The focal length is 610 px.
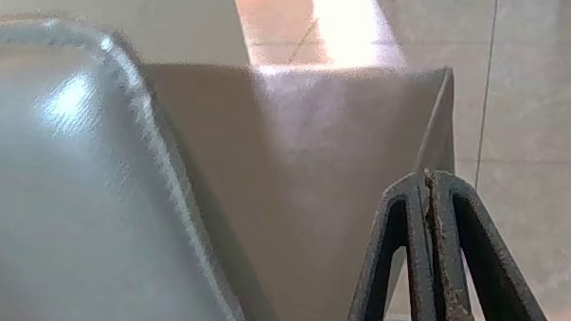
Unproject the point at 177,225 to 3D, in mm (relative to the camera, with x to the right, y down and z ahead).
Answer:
(-28, 18, 168)

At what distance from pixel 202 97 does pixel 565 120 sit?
1.13m

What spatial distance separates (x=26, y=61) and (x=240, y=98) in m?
0.40

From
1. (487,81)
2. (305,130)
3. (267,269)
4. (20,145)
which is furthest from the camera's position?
(487,81)

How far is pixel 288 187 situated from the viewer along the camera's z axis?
432 mm

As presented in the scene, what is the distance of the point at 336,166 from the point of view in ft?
1.44

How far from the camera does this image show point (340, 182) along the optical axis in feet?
1.40

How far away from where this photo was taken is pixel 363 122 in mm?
479

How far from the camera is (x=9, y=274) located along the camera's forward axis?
0.629ft

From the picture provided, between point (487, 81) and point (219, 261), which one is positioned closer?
point (219, 261)

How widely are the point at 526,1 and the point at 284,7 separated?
2.766 ft

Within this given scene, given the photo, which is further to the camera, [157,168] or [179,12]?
[179,12]

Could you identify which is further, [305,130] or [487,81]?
[487,81]

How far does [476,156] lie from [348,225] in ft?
3.45

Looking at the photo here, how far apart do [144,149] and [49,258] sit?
50 millimetres

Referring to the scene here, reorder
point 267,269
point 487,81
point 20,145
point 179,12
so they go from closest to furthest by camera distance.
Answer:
point 20,145
point 267,269
point 179,12
point 487,81

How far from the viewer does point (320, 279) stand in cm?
35.8

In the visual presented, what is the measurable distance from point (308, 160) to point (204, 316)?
274 millimetres

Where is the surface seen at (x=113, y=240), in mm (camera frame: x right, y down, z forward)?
(-44, 21, 167)

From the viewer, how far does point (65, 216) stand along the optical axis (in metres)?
0.17

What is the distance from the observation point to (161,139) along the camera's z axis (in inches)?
6.35

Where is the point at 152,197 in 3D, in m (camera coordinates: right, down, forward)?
(-0.033, 0.010, 0.161)

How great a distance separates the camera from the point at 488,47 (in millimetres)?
1750
